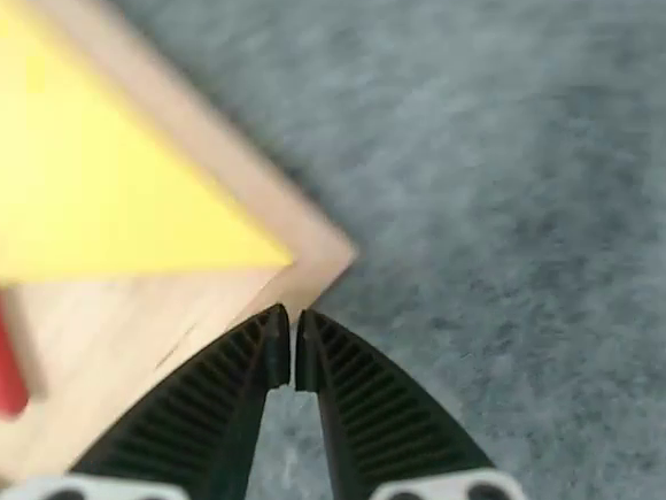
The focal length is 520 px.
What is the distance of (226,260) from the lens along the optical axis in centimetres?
14.1

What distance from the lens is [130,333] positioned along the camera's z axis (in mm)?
148

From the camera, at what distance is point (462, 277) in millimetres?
152

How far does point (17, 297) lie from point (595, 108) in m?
0.164

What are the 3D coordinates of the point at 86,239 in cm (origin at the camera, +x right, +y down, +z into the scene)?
(-6.5, -0.3, 13.6)

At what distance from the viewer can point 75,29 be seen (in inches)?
4.72

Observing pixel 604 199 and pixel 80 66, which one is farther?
pixel 604 199

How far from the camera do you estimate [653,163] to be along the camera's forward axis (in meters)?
0.150

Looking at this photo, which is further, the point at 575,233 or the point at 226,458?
the point at 575,233

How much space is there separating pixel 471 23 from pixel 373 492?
110 millimetres

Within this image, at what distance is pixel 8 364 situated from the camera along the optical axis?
5.62 inches

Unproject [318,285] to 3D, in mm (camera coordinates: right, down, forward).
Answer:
(-4, 10, 146)

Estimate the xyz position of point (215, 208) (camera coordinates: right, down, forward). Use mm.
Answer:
(-31, -11, 138)

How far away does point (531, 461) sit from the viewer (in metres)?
0.174

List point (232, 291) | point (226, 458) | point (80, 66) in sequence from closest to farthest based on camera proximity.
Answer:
1. point (226, 458)
2. point (80, 66)
3. point (232, 291)

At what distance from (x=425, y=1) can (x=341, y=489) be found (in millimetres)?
110

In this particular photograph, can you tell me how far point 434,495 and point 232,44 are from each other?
0.105 metres

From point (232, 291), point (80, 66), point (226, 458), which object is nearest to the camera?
point (226, 458)

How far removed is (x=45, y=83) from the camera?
12.4 cm

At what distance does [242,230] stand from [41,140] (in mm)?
55

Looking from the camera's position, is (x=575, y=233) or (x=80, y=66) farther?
(x=575, y=233)

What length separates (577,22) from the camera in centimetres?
13.5

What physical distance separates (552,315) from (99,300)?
0.132 m
